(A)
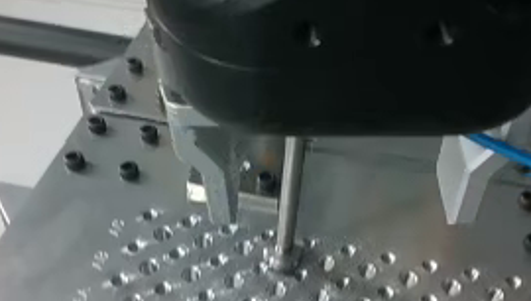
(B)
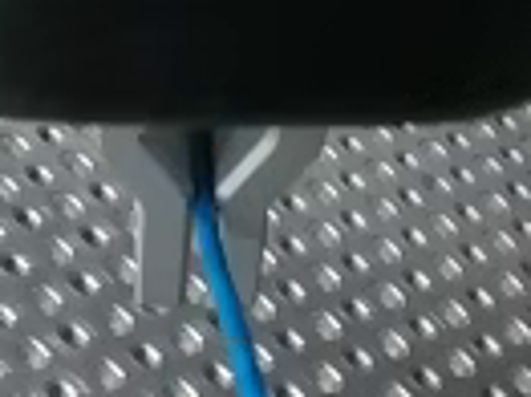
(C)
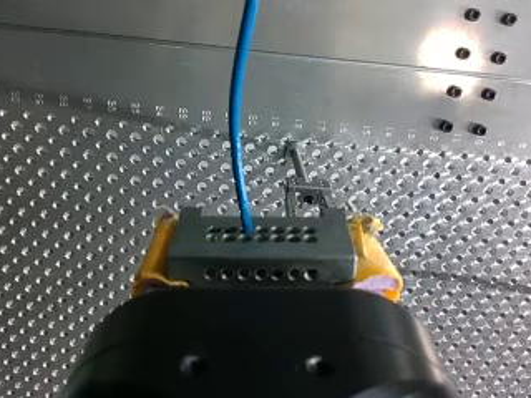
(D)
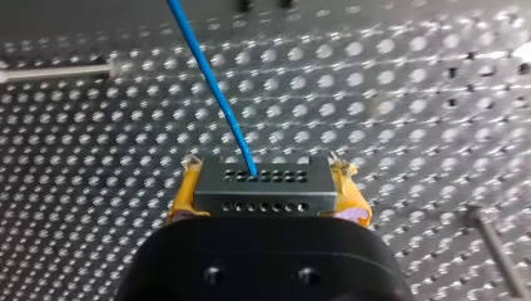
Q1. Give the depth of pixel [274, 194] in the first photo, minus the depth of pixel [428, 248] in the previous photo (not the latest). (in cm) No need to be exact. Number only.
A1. -19

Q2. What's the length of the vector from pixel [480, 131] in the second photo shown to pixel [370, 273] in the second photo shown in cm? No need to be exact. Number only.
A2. 10

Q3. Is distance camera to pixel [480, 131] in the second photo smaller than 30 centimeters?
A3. nope

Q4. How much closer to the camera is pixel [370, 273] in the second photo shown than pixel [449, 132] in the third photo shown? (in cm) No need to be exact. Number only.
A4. 7

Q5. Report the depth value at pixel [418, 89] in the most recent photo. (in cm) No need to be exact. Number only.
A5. 26

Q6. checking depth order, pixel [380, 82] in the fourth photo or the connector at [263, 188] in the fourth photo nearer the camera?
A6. connector at [263, 188] in the fourth photo

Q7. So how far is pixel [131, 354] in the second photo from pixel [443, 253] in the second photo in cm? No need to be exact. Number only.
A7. 12

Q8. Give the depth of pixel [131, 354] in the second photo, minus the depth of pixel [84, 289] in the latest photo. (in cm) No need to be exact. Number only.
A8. -7

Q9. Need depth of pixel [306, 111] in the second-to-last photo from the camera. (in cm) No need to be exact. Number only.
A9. 45

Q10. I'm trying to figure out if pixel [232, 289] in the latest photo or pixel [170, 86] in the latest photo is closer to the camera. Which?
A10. pixel [232, 289] in the latest photo

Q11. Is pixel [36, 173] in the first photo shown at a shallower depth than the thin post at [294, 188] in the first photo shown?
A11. nope

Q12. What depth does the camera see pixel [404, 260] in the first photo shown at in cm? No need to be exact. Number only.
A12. 29

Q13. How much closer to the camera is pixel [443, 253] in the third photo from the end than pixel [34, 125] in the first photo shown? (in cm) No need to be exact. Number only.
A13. 99

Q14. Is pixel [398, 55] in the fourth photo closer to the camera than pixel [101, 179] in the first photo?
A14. yep

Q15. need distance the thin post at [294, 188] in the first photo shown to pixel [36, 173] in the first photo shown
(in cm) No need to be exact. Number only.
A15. 116

